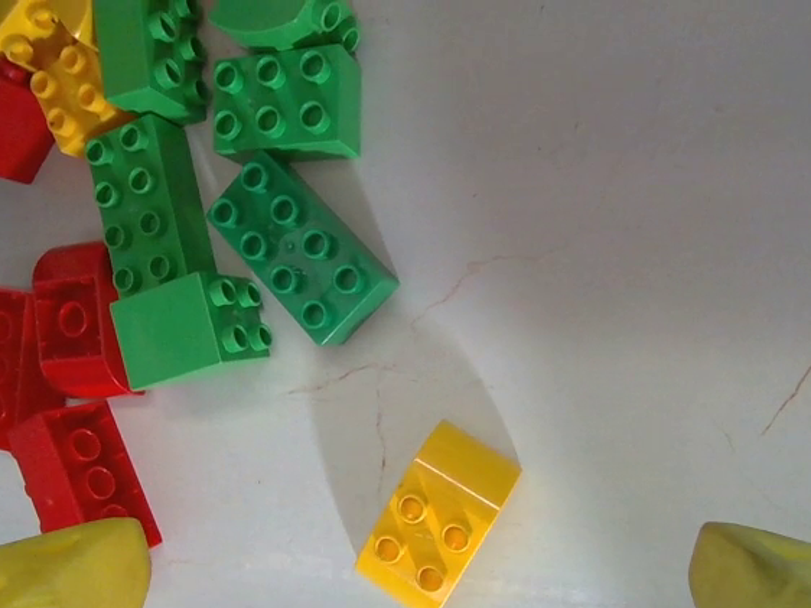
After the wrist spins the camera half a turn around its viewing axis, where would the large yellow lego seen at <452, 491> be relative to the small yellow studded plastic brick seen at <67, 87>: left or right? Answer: left
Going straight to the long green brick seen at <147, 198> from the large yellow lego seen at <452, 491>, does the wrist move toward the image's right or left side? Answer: left
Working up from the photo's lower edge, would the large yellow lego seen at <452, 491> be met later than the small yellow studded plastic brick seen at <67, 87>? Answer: no
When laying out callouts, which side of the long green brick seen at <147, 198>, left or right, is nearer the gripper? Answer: right
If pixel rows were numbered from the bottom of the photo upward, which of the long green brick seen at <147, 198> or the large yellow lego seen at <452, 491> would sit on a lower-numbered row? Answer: the large yellow lego
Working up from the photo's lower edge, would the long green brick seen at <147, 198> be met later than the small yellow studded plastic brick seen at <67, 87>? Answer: no
